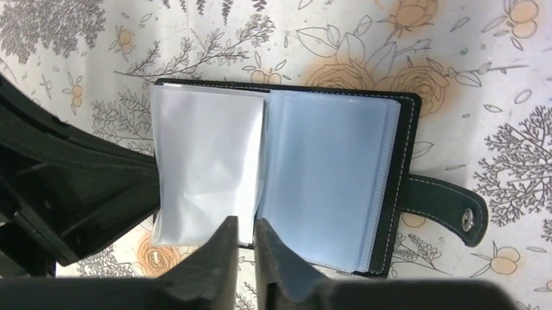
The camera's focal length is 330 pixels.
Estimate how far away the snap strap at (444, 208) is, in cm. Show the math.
Physical size ~ 2.1 cm
Edges: (437, 223), (457, 186)
Apparent size = sqrt((457 - 437)**2 + (223 - 186)**2) = 42 px
Depth = focal length * physical size / apparent size = 330 * 2.1 / 42 = 16.5 cm
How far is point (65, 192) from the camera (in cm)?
16.7
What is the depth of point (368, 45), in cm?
17.2
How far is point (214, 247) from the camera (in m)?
0.103
